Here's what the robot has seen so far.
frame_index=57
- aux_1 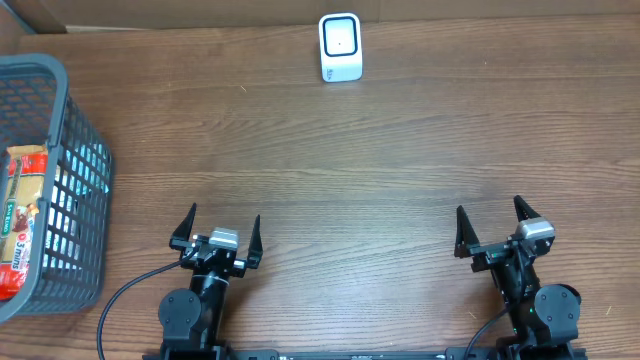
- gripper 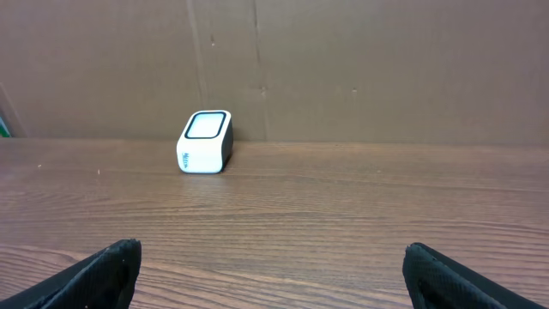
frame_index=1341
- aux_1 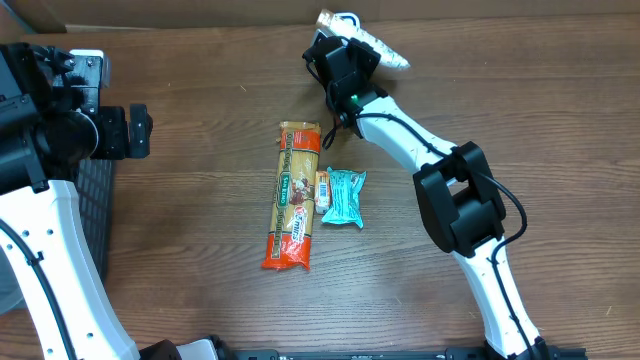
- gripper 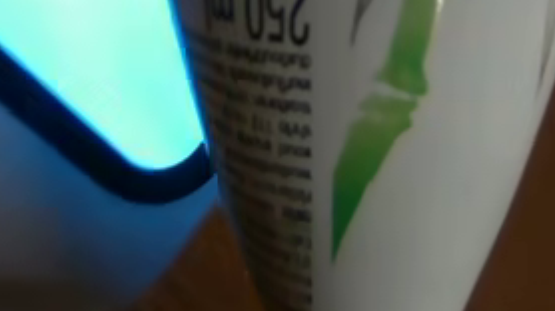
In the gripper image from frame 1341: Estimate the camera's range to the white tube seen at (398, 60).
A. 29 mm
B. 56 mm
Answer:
B
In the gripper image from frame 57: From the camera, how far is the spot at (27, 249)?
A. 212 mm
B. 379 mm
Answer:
B
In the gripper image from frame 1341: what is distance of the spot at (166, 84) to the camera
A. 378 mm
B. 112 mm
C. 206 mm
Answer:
B
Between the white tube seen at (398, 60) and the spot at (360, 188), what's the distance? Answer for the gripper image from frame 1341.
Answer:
13 mm
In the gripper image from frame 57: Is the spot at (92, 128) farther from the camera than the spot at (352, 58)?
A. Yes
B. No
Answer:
A
